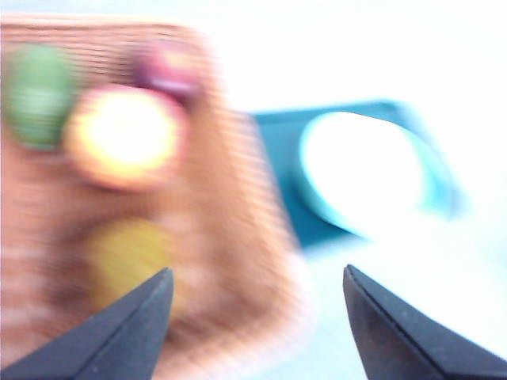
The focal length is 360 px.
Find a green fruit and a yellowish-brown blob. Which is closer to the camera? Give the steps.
Green fruit: pixel (36, 95), depth ≈ 25.0 cm
Yellowish-brown blob: pixel (127, 253), depth ≈ 22.5 cm
Compare the depths: 22.5 < 25.0
Closer to the camera: yellowish-brown blob
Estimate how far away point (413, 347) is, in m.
0.08
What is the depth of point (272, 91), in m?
0.41
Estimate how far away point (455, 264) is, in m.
0.38
